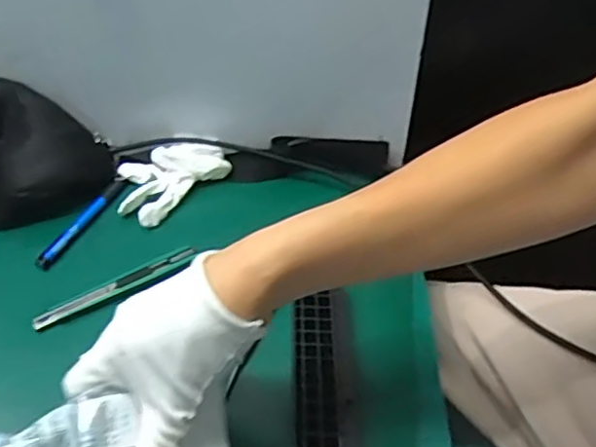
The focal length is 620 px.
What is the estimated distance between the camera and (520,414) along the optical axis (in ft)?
1.761

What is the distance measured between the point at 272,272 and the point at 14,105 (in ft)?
1.174

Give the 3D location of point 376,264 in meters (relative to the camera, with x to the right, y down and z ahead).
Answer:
(0.041, 0.022, 0.340)

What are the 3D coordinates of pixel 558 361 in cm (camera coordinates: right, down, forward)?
(19.5, 10.5, 50.4)

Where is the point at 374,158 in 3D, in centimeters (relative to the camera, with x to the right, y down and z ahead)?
(7.2, -6.3, 61.3)

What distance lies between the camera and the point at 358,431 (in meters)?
0.400

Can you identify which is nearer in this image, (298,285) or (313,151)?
(298,285)

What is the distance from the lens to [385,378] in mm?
440

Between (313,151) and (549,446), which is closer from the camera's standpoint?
(549,446)

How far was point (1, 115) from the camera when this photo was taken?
1.763ft

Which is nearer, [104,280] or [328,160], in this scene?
[104,280]

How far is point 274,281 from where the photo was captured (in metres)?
0.319

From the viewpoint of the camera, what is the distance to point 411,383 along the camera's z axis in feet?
1.465

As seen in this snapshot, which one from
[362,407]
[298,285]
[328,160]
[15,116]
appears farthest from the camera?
[328,160]

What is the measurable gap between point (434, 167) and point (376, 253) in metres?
0.056

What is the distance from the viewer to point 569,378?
1.641 ft

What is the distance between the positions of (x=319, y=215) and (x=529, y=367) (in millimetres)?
282

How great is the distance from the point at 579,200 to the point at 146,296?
0.239m

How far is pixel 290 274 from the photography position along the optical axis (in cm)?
32.2

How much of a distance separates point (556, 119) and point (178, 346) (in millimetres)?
222

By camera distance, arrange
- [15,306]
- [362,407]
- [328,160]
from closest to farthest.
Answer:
[362,407] → [15,306] → [328,160]

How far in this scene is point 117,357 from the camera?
33.3 cm

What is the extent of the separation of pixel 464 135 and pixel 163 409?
0.722 feet
